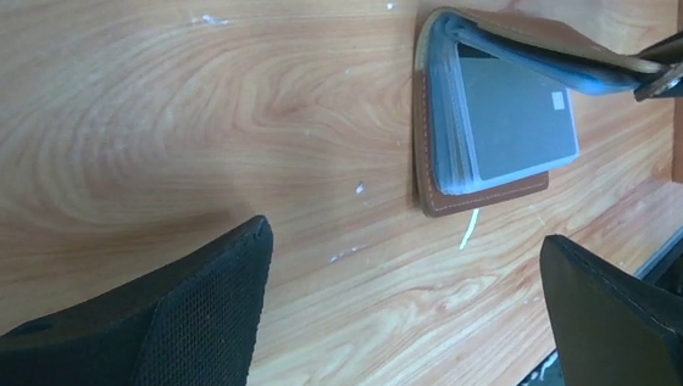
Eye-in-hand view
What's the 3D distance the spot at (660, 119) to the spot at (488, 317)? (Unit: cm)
They're about 25.8 cm apart.
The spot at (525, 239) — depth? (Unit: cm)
Somewhere near 27.2 cm.
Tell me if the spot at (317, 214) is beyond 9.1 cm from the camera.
yes
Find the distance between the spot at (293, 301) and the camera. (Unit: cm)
It's about 17.7 cm away.
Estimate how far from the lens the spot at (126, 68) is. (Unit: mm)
It's 134 mm away.
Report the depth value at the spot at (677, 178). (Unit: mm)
It's roughly 427 mm from the lens.
